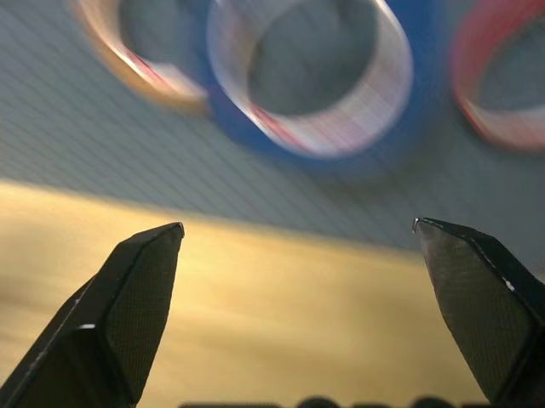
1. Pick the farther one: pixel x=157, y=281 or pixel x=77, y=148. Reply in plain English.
Pixel x=77, y=148 sits farther back.
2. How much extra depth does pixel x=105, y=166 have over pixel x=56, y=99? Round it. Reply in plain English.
By about 2 inches.
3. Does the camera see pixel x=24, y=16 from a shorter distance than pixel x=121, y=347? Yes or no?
no
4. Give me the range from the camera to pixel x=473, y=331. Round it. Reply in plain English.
Looks like 3 inches.
